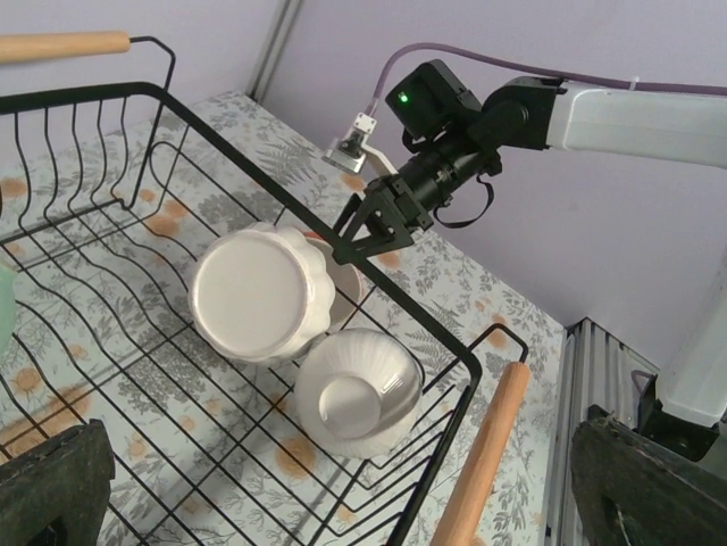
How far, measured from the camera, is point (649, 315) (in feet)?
2.840

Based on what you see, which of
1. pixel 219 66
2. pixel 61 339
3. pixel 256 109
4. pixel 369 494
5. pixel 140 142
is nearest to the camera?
pixel 61 339

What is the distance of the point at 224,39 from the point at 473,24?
372mm

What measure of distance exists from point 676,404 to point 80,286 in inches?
24.47

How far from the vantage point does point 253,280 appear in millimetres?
439

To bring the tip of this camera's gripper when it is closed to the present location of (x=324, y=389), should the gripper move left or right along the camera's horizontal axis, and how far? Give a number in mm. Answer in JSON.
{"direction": "left", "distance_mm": 28}

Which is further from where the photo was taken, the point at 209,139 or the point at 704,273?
the point at 704,273

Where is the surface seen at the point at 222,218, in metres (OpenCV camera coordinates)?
(-0.184, -0.070, 0.626)

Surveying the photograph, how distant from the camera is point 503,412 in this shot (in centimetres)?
33.6

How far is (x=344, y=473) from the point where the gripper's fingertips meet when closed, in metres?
0.409

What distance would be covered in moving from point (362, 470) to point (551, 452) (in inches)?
11.12

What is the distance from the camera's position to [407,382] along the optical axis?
1.397 feet

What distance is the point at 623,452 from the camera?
0.081 metres

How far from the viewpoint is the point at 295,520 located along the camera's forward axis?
419mm

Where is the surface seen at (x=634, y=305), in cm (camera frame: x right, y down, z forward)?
(45.9, 5.5, 86.5)

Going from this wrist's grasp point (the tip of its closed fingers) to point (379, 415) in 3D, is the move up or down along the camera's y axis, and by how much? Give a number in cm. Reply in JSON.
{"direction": "down", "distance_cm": 8.2}

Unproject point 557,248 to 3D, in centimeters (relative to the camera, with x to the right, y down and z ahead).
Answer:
(32.8, -4.2, 86.0)

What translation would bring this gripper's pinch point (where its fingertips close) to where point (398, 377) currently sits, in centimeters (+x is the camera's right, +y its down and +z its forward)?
(3.4, 5.4, 32.6)

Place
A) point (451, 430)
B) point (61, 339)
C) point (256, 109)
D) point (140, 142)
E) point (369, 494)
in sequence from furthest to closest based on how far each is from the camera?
1. point (256, 109)
2. point (140, 142)
3. point (369, 494)
4. point (61, 339)
5. point (451, 430)

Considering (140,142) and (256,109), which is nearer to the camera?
(140,142)

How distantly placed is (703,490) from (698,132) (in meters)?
0.451

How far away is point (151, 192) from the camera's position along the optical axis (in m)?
0.594

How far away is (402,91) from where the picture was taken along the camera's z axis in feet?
1.642

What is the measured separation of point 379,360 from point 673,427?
0.354 meters

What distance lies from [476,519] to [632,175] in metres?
0.661

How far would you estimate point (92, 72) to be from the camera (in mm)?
530

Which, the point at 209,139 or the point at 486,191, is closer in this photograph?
the point at 209,139
